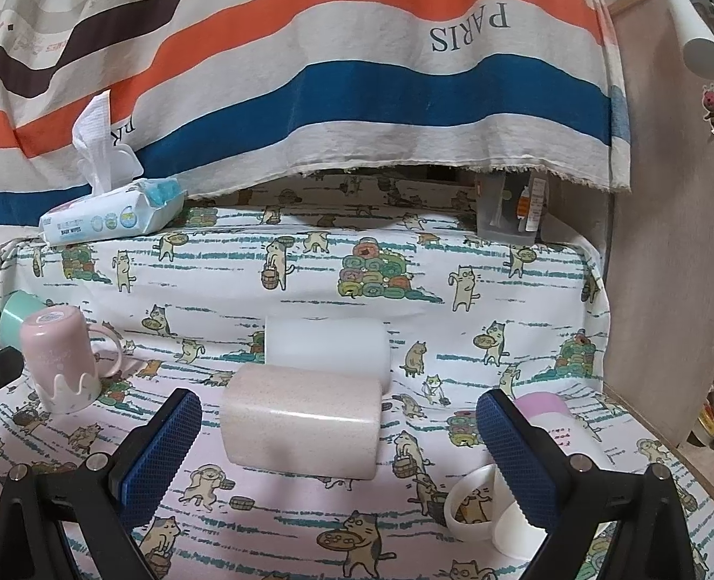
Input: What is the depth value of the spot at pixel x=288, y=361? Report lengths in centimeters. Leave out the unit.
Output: 26.7
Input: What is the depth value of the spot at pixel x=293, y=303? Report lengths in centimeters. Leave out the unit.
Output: 33.5
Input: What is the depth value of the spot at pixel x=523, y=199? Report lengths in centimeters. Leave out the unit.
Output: 31.3
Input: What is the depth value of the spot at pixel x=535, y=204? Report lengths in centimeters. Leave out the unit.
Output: 32.0
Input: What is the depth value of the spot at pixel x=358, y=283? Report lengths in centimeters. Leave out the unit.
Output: 33.6
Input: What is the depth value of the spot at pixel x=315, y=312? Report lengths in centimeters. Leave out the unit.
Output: 33.9
